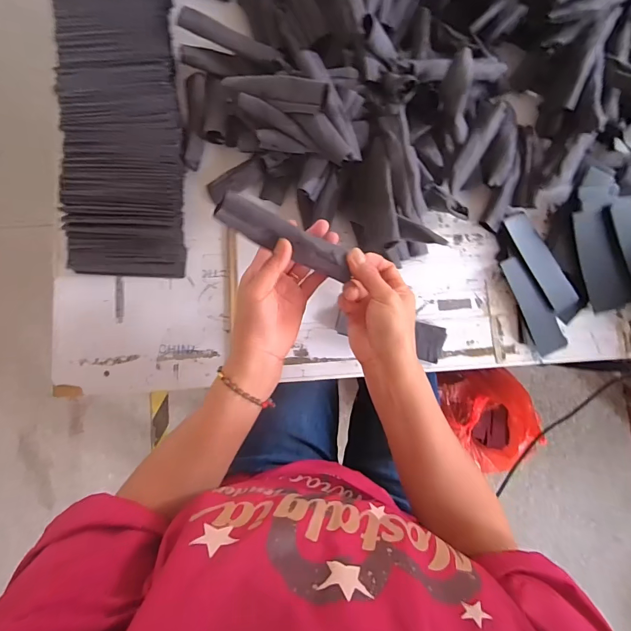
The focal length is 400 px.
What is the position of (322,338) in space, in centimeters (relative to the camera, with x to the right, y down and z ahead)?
(1.0, 3.2, 57.3)

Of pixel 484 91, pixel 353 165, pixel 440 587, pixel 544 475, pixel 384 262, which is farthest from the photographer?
pixel 544 475

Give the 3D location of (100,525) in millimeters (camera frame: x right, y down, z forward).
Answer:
(-180, 176, 334)

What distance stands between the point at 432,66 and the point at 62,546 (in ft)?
2.18

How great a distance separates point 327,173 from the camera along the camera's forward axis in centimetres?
54.1

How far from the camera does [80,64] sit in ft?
1.84

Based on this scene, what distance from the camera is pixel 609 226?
57.4 cm

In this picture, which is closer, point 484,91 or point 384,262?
point 384,262

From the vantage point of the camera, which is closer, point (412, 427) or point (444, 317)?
point (412, 427)

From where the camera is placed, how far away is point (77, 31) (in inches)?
22.34

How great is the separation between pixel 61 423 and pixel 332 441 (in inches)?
41.02

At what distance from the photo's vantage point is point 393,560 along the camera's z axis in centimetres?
29.9

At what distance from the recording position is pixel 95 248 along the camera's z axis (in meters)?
0.55

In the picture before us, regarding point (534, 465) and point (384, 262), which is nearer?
point (384, 262)

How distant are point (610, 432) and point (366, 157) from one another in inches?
54.16

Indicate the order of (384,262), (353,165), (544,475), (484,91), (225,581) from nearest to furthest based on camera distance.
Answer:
(225,581) → (384,262) → (353,165) → (484,91) → (544,475)

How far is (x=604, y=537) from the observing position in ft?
4.31

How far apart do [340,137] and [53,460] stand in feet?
4.36

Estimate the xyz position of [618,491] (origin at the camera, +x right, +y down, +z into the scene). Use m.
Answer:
(1.020, 0.592, 1.337)

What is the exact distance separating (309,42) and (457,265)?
395 millimetres

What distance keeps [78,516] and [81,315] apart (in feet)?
0.99

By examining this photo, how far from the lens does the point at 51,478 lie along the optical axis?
1.24 meters

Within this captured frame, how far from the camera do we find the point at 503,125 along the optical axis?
1.941 feet
